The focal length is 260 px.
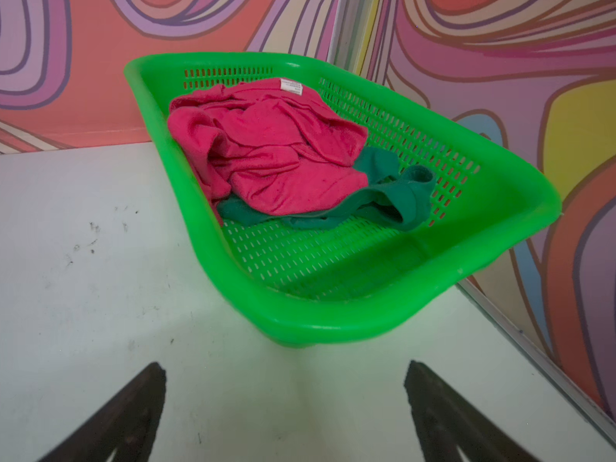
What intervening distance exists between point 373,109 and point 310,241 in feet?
0.577

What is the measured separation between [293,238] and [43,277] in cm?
20.8

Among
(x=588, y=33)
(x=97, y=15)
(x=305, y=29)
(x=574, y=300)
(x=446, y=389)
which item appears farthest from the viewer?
(x=305, y=29)

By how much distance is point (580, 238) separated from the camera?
23.7cm

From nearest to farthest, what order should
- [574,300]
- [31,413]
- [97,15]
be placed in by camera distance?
[31,413]
[574,300]
[97,15]

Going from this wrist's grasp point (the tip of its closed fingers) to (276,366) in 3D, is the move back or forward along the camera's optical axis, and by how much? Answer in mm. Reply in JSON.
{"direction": "forward", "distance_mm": 80}

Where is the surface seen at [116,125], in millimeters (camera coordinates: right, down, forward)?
(-273, -140, 342)

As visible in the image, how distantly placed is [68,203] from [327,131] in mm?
278

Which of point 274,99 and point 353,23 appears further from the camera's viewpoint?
point 353,23

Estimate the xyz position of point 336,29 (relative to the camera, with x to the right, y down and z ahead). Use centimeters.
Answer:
(4.1, -28.8, 39.9)

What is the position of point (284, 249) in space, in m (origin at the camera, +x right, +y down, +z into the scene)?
(-0.024, 0.016, 0.247)

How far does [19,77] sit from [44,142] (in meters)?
0.074

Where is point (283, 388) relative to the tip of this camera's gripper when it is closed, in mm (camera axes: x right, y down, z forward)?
(-6, 45, 72)

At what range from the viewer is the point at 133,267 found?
0.204 meters

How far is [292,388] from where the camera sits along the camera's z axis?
0.167 metres

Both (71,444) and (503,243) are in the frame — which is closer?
(71,444)

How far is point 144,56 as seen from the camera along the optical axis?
314mm

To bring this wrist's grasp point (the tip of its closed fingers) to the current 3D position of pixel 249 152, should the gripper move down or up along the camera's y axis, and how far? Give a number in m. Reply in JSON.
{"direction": "up", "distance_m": 0.114}

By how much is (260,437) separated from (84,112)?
1.353 ft

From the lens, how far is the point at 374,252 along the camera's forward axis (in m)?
0.265

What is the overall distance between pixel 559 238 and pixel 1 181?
548 millimetres

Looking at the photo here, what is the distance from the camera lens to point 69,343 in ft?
0.516

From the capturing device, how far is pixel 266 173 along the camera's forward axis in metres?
0.229

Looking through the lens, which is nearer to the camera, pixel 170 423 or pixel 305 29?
pixel 170 423

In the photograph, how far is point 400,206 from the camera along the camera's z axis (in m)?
0.218

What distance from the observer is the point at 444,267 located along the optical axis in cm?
13.7

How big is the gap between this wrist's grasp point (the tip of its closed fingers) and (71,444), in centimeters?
6.0
